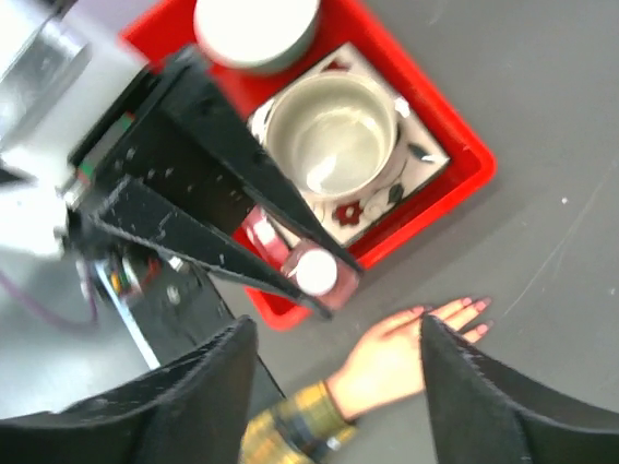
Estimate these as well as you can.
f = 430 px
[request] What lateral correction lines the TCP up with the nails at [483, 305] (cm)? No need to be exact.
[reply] Just about 15cm right.
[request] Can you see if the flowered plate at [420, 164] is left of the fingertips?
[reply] No
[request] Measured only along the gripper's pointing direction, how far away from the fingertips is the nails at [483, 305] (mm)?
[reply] I'd say 193mm.
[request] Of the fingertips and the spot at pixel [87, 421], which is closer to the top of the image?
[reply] The fingertips are closer to the top edge than the spot at pixel [87, 421].
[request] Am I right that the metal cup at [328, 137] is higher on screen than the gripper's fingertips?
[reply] Yes.
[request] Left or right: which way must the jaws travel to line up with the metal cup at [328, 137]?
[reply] I'm going with left.
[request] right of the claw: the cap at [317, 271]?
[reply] No
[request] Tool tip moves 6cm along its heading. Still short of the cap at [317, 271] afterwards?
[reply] No
